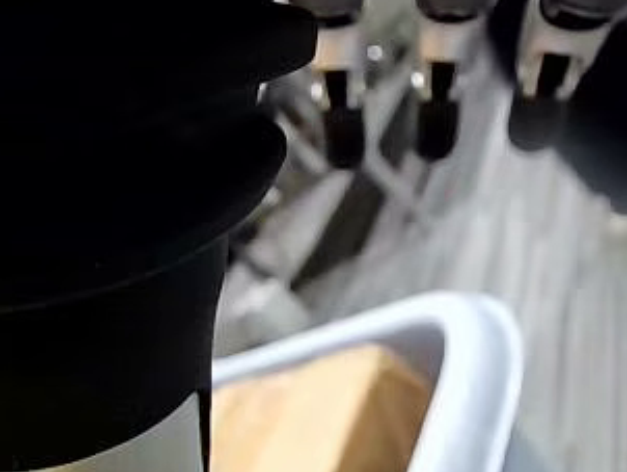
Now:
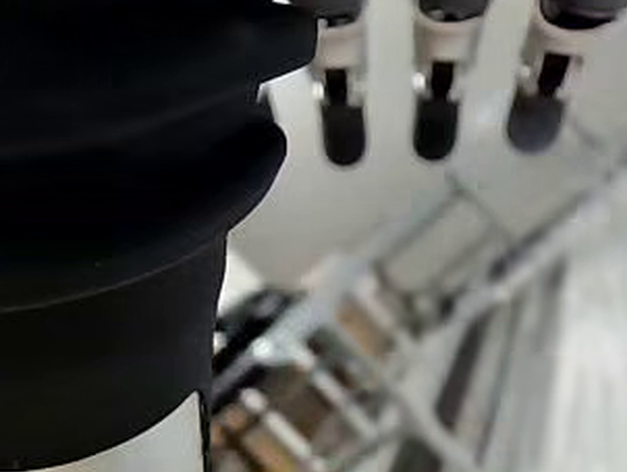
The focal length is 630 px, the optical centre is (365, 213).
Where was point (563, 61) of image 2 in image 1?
on the gripper
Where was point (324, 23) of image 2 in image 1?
on the gripper
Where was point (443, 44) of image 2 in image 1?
on the gripper
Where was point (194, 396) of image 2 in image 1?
on the gripper
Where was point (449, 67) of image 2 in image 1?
on the gripper
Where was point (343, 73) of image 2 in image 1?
on the gripper
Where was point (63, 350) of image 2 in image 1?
on the gripper
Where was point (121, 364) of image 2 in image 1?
on the gripper
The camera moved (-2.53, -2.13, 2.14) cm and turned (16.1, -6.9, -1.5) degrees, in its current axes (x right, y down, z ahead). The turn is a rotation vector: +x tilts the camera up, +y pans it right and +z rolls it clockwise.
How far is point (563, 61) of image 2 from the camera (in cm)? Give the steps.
Same point in image 1: it moves with the camera, so can't triangulate
Depth by eye ≈ 14.3 cm
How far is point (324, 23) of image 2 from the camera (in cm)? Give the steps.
Same point in image 1: it moves with the camera, so can't triangulate
Depth by eye ≈ 14.8 cm
